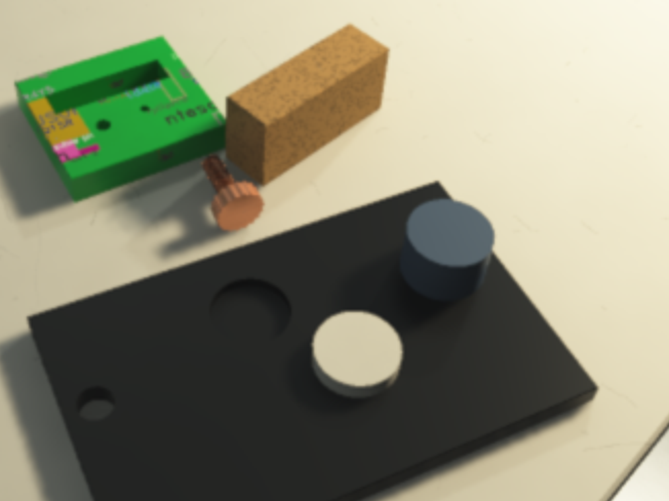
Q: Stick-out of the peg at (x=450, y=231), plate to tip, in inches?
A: 1.0 inches
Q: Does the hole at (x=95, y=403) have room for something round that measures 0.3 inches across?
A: yep
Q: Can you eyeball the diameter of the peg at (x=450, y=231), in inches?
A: 1.5 inches
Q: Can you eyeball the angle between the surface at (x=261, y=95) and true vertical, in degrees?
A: 90°
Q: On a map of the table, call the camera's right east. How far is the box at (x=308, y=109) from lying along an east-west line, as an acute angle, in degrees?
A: 46°
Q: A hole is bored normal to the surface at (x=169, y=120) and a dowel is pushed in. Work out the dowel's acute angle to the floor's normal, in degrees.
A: 0°
